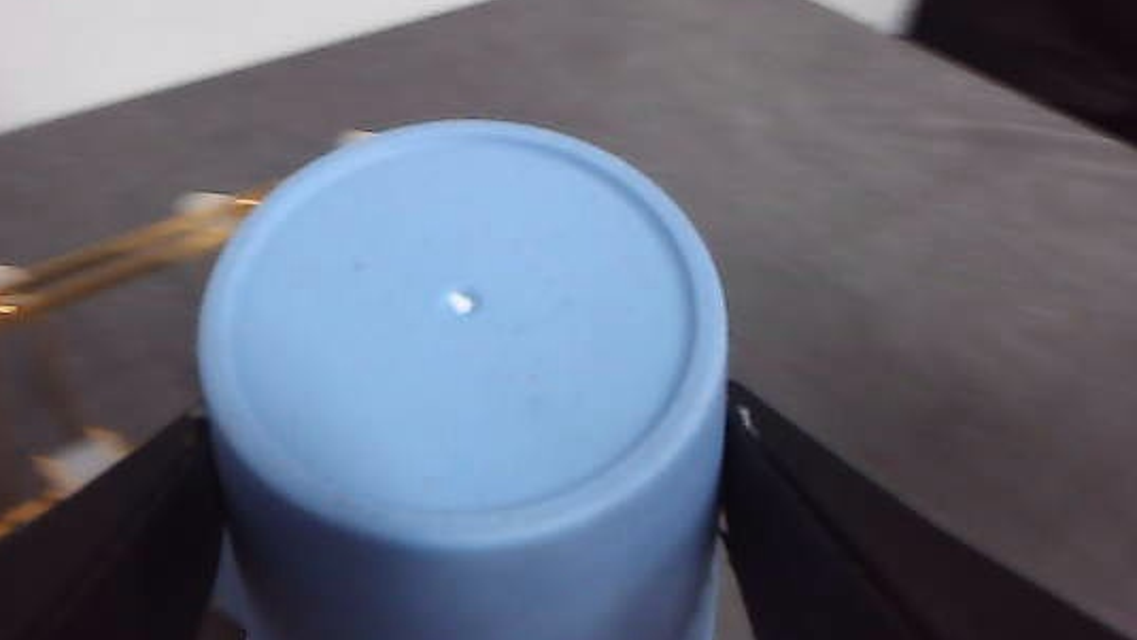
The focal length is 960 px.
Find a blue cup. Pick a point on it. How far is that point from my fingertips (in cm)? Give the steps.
Where the fingertips would meet: at (481, 420), depth ≈ 12.3 cm
Blue cup: at (464, 341), depth ≈ 9.8 cm
Ahead = object depth − fingertip depth = 9.8 − 12.3 = -2.5 cm
Right of the fingertips ≈ -0.2 cm
Down from the fingertips ≈ -1.4 cm
Total distance = √(ahead² + right² + down²) = √((-2.5)² + (-0.2)² + (-1.4)²) = 2.9 cm
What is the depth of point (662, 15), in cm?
91.0
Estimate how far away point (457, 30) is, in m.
0.848
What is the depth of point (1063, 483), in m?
0.504
